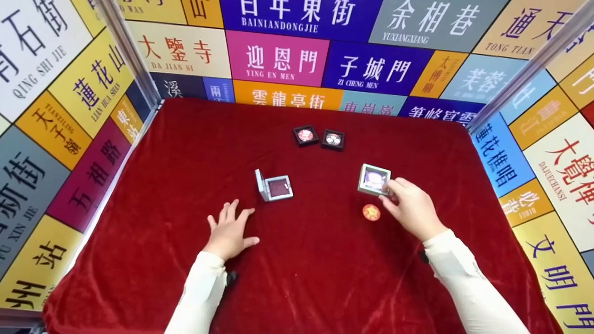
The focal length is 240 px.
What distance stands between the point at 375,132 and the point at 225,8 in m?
0.592

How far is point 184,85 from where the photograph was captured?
34.41 inches

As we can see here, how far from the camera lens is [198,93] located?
0.894m

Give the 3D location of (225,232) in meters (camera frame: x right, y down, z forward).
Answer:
(-0.148, 0.140, 0.553)

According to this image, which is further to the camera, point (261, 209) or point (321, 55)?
point (321, 55)

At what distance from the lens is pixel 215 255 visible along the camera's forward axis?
0.500 meters

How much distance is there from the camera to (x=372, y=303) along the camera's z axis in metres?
0.564

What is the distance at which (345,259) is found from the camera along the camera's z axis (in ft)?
2.013

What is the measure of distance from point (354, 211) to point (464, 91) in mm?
578

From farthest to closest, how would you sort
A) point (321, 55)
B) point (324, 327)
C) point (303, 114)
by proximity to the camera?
1. point (303, 114)
2. point (321, 55)
3. point (324, 327)

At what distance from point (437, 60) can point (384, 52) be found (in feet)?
0.540

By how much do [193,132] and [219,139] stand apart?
0.090m

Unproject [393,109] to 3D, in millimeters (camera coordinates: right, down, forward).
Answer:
(380, -229, 907)

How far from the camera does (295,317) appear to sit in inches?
21.18

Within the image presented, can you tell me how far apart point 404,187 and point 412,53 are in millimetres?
462

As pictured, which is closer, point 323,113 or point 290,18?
point 290,18

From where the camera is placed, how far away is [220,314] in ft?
1.746

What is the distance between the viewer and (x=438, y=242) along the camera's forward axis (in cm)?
46.8

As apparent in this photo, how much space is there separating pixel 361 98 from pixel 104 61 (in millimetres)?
799

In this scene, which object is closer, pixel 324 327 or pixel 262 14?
pixel 324 327

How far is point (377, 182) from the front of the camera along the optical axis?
0.594 meters

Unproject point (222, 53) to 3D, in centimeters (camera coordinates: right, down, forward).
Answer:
(-21.6, -36.8, 76.6)

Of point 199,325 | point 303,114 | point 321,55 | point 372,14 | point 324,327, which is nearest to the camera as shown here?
point 199,325
